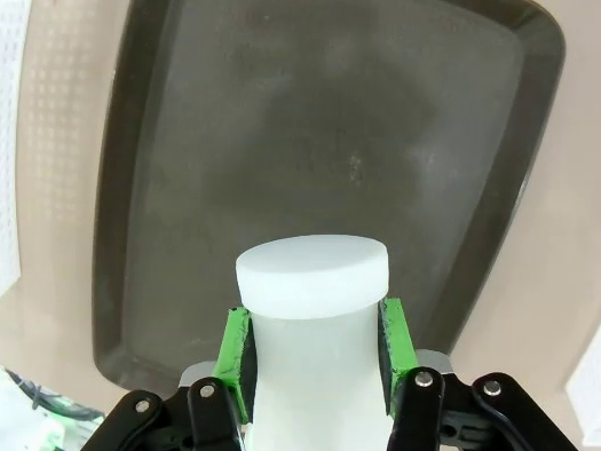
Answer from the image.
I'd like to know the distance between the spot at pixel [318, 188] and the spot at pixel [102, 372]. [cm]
25.4 cm
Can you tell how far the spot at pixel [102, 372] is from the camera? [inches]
13.1 in
